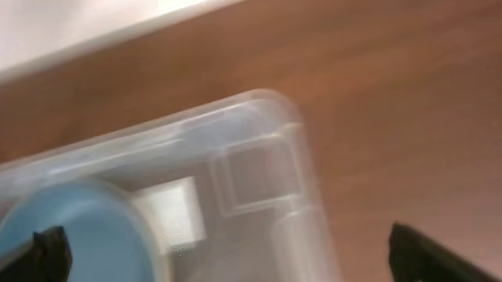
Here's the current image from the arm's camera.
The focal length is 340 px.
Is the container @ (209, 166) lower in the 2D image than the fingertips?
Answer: No
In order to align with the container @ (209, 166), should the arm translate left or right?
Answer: Left
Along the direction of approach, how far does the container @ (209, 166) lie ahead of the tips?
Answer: Roughly 25.7 centimetres
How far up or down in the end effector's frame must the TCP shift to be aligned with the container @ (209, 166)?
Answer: Down by 13.4 centimetres
